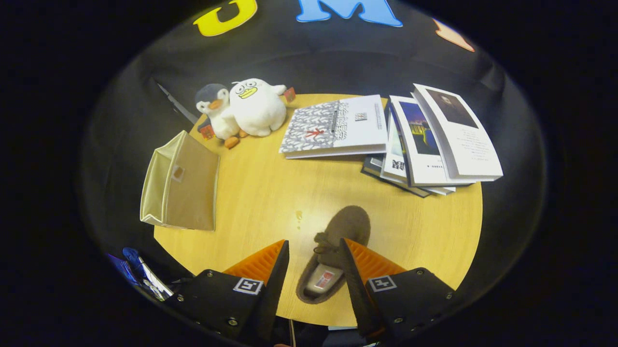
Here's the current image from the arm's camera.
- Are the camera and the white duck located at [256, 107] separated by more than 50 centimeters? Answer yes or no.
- No
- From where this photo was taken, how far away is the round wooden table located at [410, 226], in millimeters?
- Looks like 263 millimeters.
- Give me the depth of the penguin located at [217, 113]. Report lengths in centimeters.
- Close to 33.5 centimeters.
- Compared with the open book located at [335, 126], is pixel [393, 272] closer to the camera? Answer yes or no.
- Yes
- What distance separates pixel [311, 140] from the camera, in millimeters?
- 324 millimeters or so.
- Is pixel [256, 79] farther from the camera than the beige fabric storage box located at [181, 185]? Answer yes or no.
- Yes
